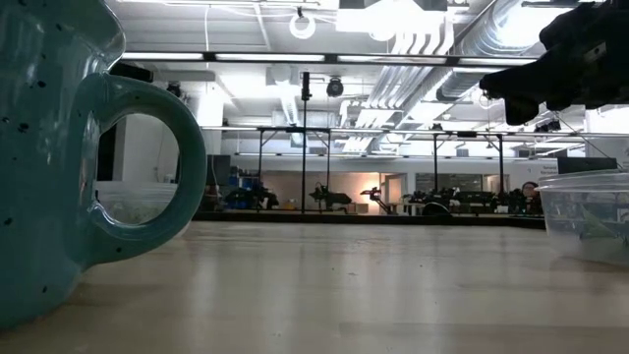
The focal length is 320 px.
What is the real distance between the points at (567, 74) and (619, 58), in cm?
5.7
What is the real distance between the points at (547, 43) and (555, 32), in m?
0.02
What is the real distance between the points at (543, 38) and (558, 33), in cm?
2.4
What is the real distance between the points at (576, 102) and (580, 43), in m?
0.07
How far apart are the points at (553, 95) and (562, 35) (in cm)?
8.9
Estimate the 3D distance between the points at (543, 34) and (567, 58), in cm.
8.4
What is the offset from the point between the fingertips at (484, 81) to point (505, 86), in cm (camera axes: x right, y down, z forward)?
1.8, 1.0, -1.5
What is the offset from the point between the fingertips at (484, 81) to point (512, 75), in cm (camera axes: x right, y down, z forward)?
2.5, -0.2, -1.6
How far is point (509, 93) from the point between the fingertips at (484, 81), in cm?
3.6
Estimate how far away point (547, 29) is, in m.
0.40
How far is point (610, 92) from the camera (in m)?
0.36
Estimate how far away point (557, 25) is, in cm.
38.9
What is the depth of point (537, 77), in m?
0.37
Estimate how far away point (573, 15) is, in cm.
37.2
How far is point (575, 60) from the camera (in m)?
0.35
